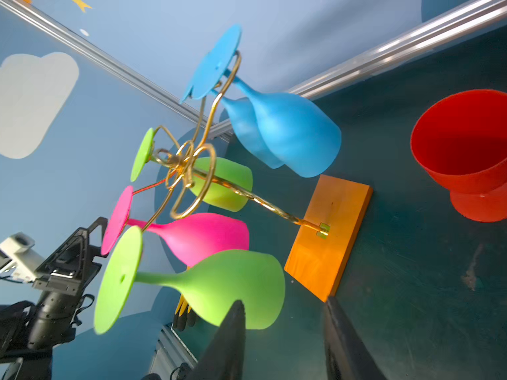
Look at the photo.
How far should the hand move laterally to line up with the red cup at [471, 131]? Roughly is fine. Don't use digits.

right two hundred eight millimetres

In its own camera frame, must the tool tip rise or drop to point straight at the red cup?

up

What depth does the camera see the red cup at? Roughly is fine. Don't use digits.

two hundred forty-three millimetres

